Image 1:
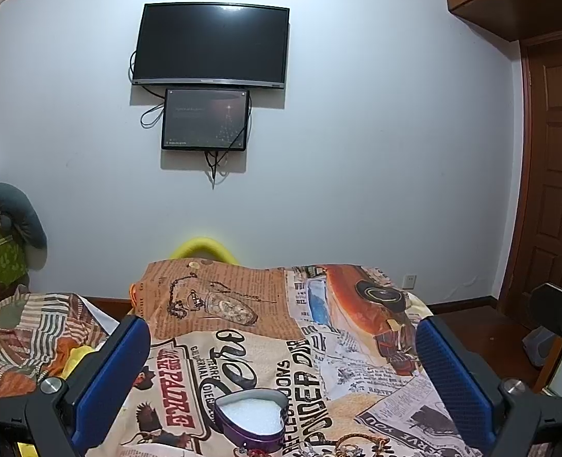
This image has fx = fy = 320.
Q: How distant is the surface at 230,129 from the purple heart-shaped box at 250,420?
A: 1.28 meters
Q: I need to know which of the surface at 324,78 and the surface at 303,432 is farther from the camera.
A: the surface at 324,78
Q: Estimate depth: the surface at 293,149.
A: 1.56 meters
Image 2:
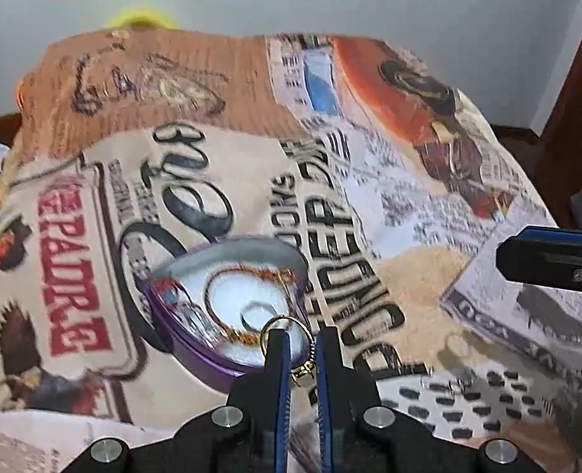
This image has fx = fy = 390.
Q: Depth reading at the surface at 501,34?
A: 1.50 meters
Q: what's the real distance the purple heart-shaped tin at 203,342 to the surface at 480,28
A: 1.85 meters
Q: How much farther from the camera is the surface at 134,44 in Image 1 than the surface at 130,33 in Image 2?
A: 0.70 meters
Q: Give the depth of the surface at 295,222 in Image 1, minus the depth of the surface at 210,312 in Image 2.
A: 1.42 meters
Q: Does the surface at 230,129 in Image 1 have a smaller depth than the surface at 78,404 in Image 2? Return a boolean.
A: false
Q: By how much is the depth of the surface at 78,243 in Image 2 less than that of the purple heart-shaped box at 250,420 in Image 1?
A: 0.10 meters
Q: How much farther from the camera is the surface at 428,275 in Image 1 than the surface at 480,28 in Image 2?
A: 0.43 meters
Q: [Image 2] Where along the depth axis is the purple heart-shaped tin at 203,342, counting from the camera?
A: 0.20 meters
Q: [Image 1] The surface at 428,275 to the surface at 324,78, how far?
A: 1.36 meters
